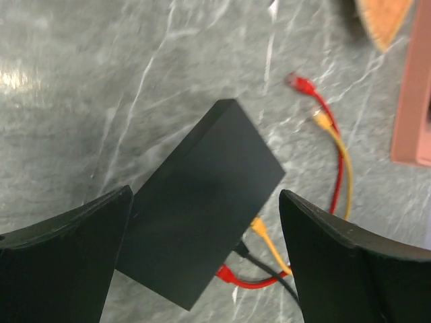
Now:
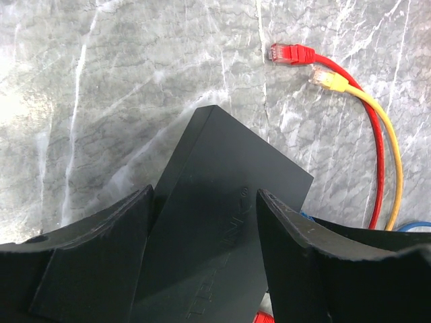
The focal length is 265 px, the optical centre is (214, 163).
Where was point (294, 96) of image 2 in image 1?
[280, 125]
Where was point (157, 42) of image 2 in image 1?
[198, 65]
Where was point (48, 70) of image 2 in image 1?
[126, 68]
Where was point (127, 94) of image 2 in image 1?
[171, 96]
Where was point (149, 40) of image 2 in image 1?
[193, 63]
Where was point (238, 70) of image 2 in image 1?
[246, 97]
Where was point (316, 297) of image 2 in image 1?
on the gripper
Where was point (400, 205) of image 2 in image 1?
hidden
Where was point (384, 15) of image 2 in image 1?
[353, 82]
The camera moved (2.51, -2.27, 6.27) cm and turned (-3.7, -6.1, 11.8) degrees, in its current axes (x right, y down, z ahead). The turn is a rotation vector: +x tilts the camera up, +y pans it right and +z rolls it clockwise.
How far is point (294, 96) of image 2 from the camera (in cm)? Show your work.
Same point in image 1: (280, 125)
Lens distortion: small
Corrected for the turn = (280, 125) rotated by (3.7, 6.1, -11.8) degrees = (300, 90)
Parallax in x = 300 - 294 = 6 px, too small to triangulate
Estimated depth ≈ 21.4 cm
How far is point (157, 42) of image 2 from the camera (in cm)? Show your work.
Same point in image 1: (198, 65)
Lens distortion: small
Corrected for the turn = (198, 65) rotated by (3.7, 6.1, -11.8) degrees = (204, 48)
Parallax in x = 204 - 157 = 47 px
Pixels from centre = 204 - 214 = -10 px
Depth = (focal length * move right - pixels from centre * move ahead) / parallax = (265 * 2.51 - (-10) * 6.27) / 47 = (665.15 - (-62.7)) / 47 = 727.85 / 47 = 15.5 cm
